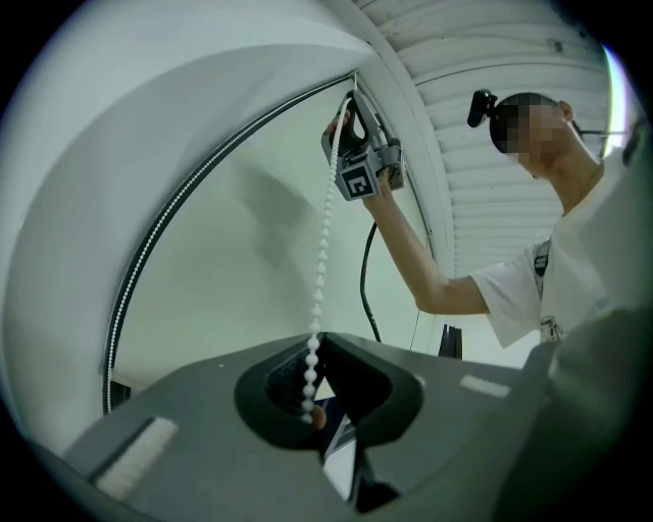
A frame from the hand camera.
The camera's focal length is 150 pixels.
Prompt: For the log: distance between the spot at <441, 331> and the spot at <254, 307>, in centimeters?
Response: They're about 302.6cm apart.

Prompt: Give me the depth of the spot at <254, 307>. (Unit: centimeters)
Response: 27.0cm, roughly.

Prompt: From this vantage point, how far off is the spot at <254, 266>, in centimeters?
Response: 27.4cm, roughly.

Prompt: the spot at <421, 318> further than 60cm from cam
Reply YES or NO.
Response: YES

